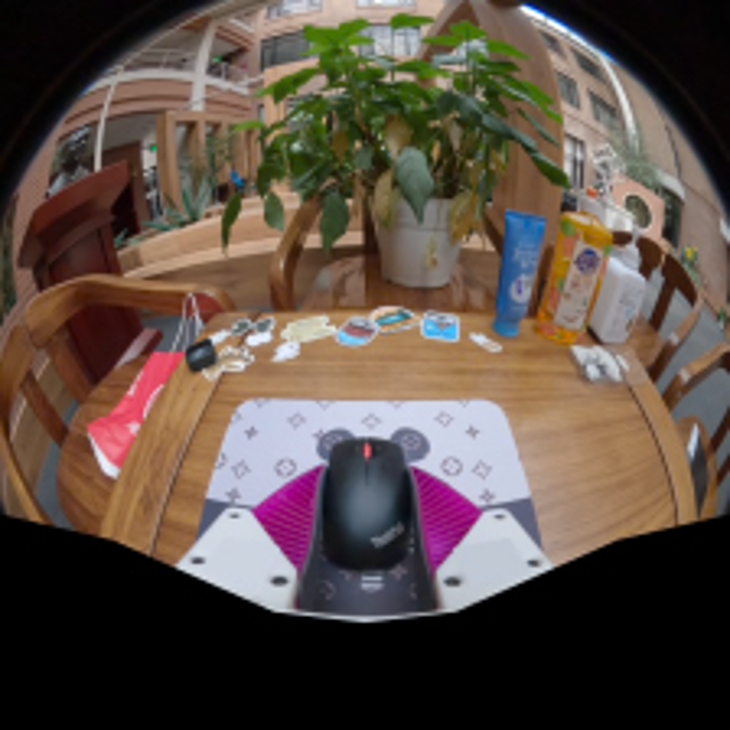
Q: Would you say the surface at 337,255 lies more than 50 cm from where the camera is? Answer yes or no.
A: yes
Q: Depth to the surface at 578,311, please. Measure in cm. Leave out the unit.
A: 29.3
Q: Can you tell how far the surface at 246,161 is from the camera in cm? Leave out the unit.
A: 479.4
